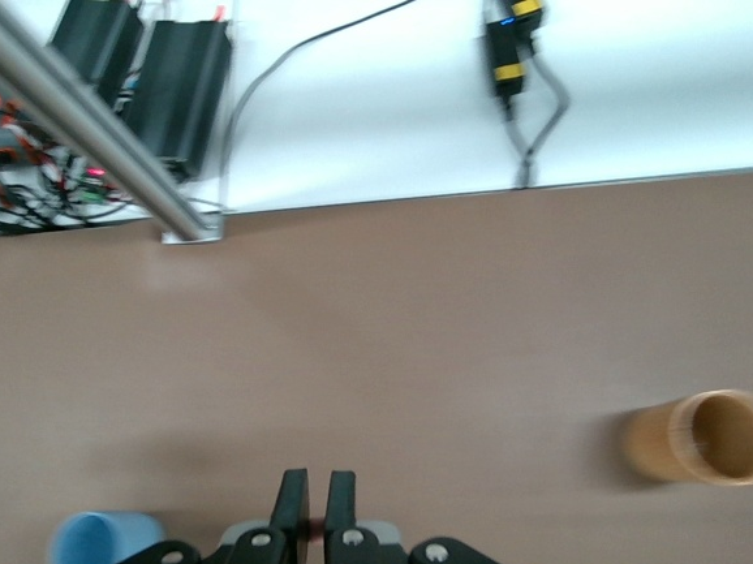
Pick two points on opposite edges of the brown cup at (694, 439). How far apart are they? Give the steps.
Actual size ~ 7.5 cm
Edge pixels: (694, 396), (694, 481)
Size in pixels = 481 - 396 = 85 px
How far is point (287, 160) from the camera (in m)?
0.732
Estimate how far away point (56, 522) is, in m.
0.634
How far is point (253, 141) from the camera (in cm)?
75.1
